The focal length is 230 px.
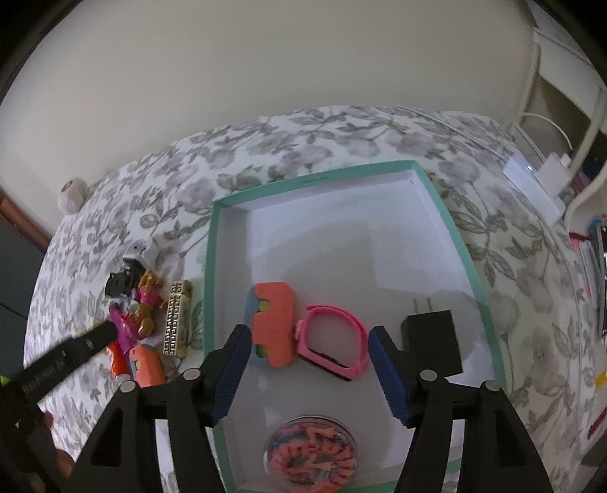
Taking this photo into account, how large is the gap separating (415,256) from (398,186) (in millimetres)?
93

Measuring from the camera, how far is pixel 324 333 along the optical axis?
0.614 ft

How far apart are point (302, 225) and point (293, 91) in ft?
0.980

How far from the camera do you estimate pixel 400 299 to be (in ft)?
0.624

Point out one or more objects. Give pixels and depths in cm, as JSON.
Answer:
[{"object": "teal-rimmed box", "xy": [213, 265], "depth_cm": 21.2}, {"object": "black plug adapter", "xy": [433, 341], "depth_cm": 14.5}, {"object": "pink wristband", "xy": [334, 341], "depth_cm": 18.3}]

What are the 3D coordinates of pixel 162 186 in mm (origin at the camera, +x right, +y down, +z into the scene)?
(-253, -140, 332)

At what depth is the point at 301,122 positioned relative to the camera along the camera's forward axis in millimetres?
337

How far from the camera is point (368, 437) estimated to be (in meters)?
0.144

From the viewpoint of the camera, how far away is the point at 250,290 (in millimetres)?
217

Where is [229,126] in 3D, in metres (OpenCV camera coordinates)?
(-0.153, -0.275, 0.376)

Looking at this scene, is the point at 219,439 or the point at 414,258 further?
the point at 414,258

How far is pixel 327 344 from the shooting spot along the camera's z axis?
0.183 meters

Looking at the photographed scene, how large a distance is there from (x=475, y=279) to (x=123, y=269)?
428 millimetres

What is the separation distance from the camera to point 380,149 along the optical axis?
0.913ft

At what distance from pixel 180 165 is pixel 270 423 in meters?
0.415

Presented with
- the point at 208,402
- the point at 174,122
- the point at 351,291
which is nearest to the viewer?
the point at 208,402

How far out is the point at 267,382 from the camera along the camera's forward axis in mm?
177

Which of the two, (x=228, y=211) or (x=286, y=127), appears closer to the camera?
(x=228, y=211)
